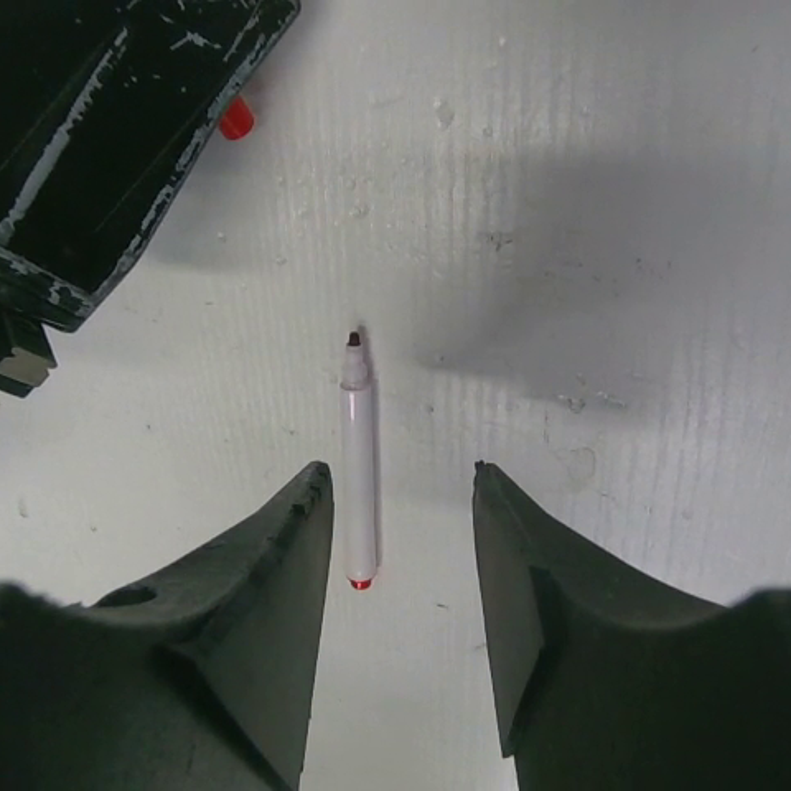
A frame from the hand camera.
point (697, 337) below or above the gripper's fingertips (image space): above
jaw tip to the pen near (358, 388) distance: 4.5 cm
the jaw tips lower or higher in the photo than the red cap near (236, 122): lower
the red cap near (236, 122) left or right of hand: left
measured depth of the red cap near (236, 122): 15.5 cm
